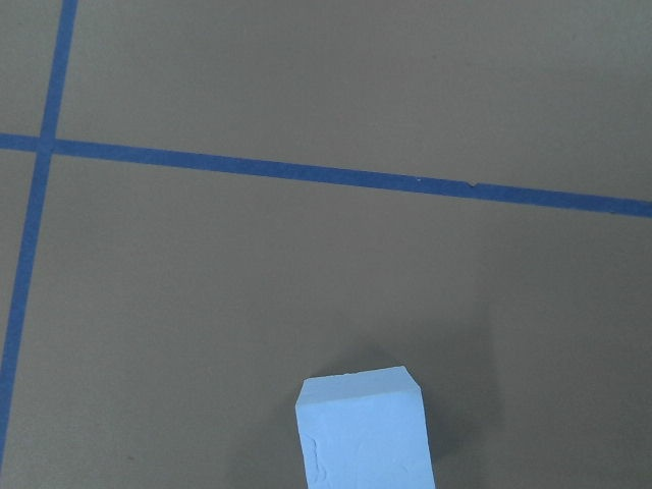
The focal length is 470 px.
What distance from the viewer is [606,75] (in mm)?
291

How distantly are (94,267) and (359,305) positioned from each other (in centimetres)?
16.5

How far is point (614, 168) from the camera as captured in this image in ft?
0.94

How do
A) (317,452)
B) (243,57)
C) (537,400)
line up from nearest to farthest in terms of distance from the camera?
(317,452), (537,400), (243,57)

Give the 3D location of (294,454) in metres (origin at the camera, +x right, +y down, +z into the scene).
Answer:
(-0.019, 0.124, 0.281)

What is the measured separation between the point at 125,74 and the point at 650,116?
1.076 ft

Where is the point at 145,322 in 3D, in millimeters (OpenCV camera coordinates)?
(-111, 47, 290)

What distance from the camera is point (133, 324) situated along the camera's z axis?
0.29m

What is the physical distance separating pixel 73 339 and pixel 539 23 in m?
0.35

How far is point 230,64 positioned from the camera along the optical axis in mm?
299

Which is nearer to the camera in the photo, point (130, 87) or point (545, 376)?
point (545, 376)

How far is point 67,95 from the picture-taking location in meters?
0.30

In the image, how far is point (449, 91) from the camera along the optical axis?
0.962 feet

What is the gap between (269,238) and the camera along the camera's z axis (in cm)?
29.1

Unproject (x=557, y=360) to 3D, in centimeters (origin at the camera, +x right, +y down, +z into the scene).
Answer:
(13.7, 6.7, 28.0)

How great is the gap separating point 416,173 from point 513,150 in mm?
61

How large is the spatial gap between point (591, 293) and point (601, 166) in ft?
0.26

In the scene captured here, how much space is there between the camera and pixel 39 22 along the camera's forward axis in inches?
12.01

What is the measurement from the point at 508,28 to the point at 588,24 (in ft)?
0.16

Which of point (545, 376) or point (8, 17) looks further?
point (8, 17)

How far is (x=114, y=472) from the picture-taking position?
28.4 centimetres

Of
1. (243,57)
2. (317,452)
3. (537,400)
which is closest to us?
(317,452)

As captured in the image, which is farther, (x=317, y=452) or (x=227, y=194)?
(x=227, y=194)
